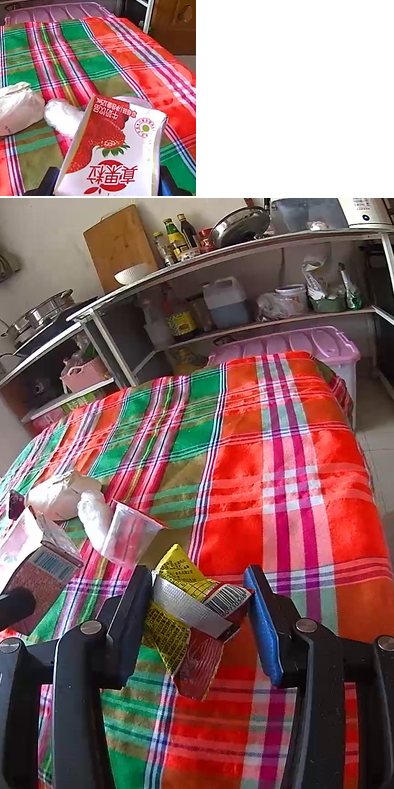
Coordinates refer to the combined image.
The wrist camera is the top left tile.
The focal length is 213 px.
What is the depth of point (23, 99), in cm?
18.7
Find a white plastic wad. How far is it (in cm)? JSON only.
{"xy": [61, 115], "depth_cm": 19.3}
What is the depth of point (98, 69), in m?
0.291
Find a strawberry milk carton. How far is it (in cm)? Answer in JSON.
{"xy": [113, 160], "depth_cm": 10.7}
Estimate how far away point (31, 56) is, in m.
0.306
